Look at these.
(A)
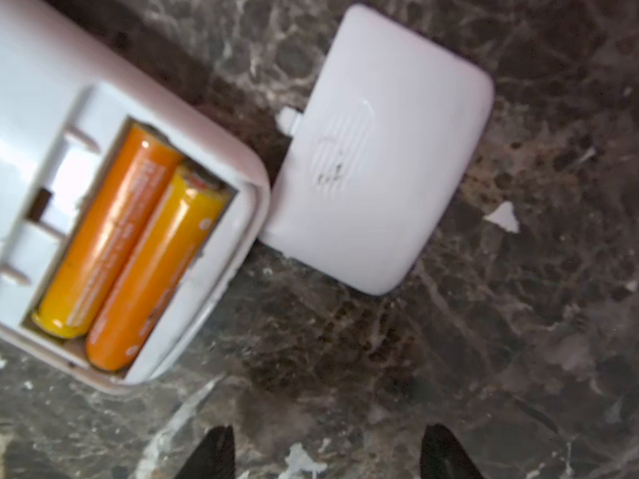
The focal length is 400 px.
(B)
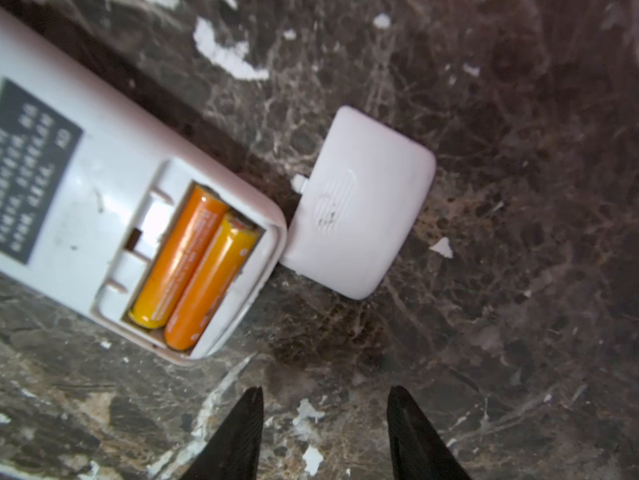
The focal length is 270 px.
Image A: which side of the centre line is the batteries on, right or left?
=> left
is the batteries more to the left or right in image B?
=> left
